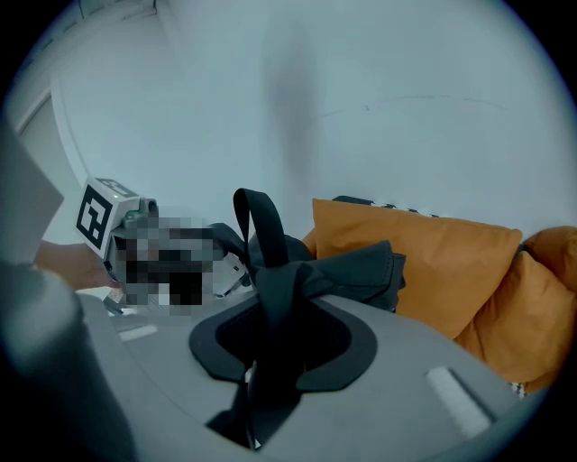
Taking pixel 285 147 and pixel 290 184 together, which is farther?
pixel 290 184

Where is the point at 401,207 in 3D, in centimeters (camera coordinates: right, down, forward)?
(33.9, -6.6, 34.0)

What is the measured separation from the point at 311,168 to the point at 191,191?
2.829ft

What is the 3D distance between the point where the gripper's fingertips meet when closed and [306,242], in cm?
44.6

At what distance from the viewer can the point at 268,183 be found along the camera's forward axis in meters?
0.808

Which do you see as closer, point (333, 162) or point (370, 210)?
point (370, 210)

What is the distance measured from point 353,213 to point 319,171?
0.247 metres

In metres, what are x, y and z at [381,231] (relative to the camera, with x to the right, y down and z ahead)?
(0.213, 0.005, 0.278)

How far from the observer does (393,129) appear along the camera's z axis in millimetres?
237

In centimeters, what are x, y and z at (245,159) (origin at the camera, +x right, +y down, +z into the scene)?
(-28.1, -45.1, 80.2)

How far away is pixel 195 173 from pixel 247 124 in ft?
1.736

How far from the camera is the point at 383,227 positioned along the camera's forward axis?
0.277m

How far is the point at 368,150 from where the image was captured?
32.0cm

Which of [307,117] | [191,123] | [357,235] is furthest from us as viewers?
[191,123]

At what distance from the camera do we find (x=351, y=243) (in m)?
0.328

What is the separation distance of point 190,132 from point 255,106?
576mm

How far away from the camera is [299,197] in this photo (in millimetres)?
686

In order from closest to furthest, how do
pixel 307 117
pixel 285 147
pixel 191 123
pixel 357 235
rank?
pixel 357 235, pixel 307 117, pixel 285 147, pixel 191 123

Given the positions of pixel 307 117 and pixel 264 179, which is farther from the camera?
pixel 264 179

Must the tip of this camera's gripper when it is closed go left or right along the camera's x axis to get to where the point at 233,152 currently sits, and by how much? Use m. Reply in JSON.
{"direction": "left", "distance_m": 0.381}

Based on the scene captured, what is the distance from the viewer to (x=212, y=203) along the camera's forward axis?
94.8 centimetres

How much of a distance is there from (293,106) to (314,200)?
344 millimetres

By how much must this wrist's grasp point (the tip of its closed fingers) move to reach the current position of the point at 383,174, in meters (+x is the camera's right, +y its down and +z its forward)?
(0.278, -0.209, 0.224)

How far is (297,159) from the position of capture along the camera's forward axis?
534 mm

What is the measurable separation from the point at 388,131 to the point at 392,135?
1.6cm

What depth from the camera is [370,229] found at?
298 millimetres
